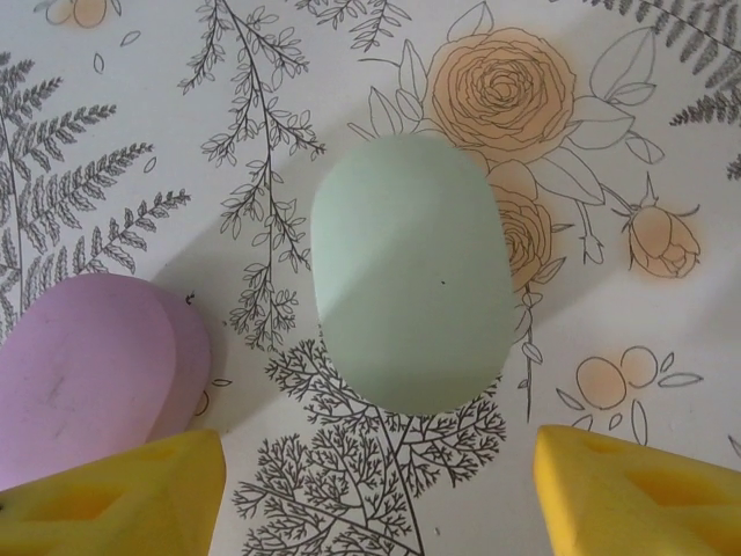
Do I correct left or right to get aligned with the lilac oval case at [94, 375]? Left
